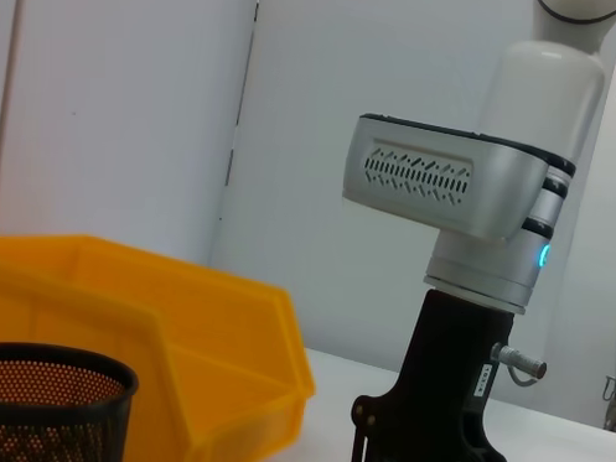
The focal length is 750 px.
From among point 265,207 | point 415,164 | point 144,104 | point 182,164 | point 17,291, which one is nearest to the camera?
point 415,164

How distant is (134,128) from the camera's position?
684mm

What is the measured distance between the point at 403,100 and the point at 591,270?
1.85 metres

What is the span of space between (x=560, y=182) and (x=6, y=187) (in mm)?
373

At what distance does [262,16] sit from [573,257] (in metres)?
1.89

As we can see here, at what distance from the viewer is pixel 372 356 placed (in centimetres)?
85.1

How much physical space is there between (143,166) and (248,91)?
0.750 ft

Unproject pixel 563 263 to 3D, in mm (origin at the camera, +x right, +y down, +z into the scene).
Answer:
(268, 34, 786)

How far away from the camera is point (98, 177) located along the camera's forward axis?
643 mm

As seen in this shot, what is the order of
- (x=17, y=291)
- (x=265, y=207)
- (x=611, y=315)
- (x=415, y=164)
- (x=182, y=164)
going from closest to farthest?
(x=415, y=164), (x=17, y=291), (x=182, y=164), (x=265, y=207), (x=611, y=315)

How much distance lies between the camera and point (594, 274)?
8.093 ft

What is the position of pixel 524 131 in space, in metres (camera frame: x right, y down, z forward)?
(0.112, -0.051, 0.389)

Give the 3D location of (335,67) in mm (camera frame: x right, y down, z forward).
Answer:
(31, -185, 861)

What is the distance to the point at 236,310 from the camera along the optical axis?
0.52 meters

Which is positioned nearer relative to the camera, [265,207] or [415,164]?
[415,164]

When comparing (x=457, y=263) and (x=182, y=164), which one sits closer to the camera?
(x=457, y=263)

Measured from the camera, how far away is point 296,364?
503 millimetres

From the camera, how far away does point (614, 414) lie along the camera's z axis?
7.381ft

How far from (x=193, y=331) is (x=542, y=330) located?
423mm

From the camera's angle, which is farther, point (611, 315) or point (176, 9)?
point (611, 315)

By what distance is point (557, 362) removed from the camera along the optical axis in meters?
2.50

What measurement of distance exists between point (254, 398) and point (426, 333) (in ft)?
0.55

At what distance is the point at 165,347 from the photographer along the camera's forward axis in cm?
38.8
